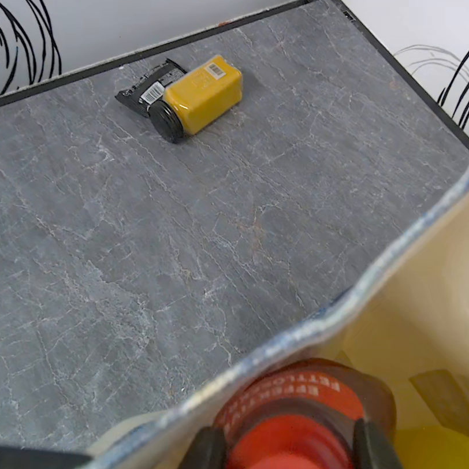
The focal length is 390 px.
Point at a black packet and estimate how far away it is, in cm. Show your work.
Pixel: (138, 97)
Edges: (129, 108), (171, 60)
Size in the image = sqrt((171 - 129)^2 + (108 - 60)^2) = 64 px
Actual size ≈ 7.4 cm
Depth = focal length * actual size / size in the image = 390 * 7.4 / 64 = 45.1 cm
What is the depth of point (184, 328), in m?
0.351
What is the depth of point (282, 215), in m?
0.413
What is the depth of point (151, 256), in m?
0.376
